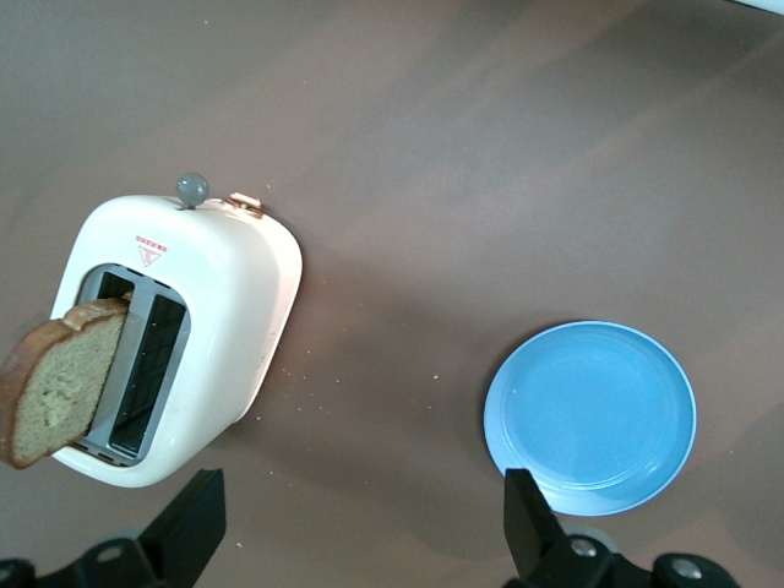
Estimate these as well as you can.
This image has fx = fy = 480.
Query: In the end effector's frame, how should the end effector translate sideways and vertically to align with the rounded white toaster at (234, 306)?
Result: Left 0.109 meters; up 0.041 meters
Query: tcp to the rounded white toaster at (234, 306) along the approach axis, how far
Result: 0.187 meters
